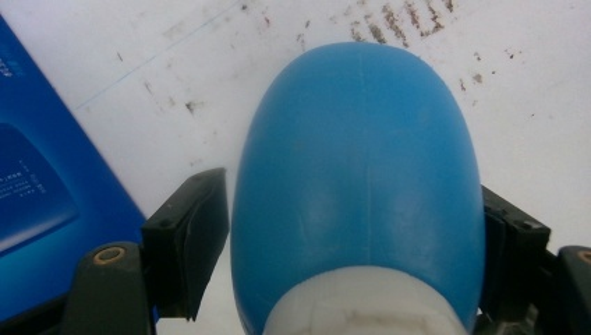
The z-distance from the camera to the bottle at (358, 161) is 7 cm.
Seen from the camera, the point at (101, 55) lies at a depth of 21 cm.
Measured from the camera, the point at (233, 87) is 21 cm away.
